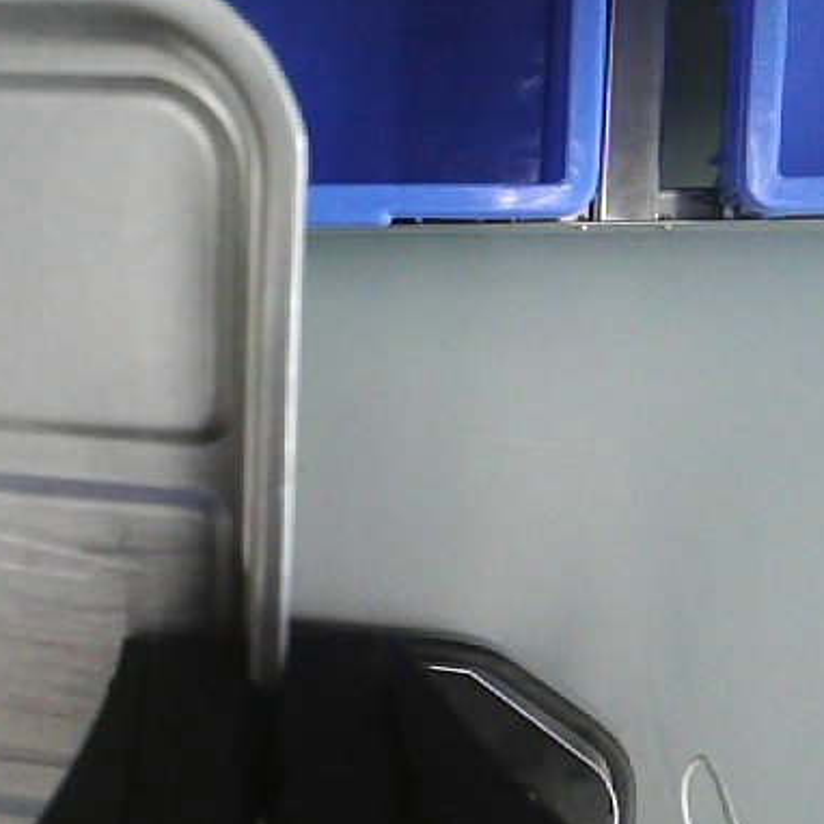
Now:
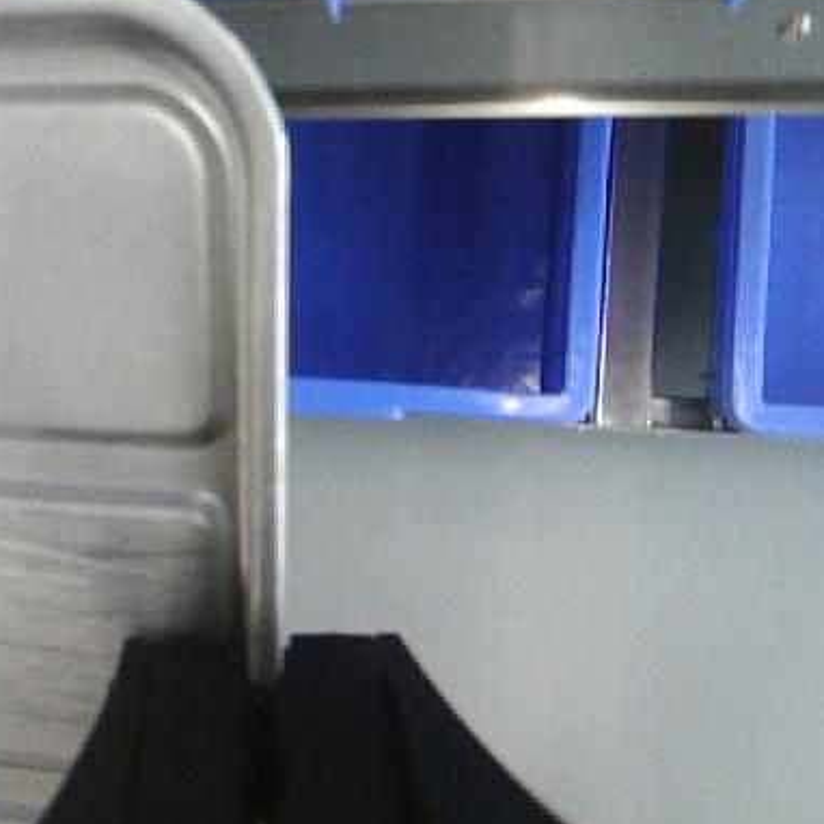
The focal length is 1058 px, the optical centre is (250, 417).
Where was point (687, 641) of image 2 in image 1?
[693, 442]
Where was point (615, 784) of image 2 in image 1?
[621, 587]
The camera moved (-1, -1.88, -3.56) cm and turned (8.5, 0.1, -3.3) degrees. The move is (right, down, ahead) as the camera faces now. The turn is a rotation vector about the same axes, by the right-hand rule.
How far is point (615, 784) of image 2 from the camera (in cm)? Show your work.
Match in image 1: (621, 587)
Lens distortion: small
Without the rotation = (621, 587) rotated by (-8.5, -0.1, 3.3) degrees = (617, 775)
Parallax in y = 775 - 784 = -9 px, too small to triangulate
Depth ≈ 92.7 cm
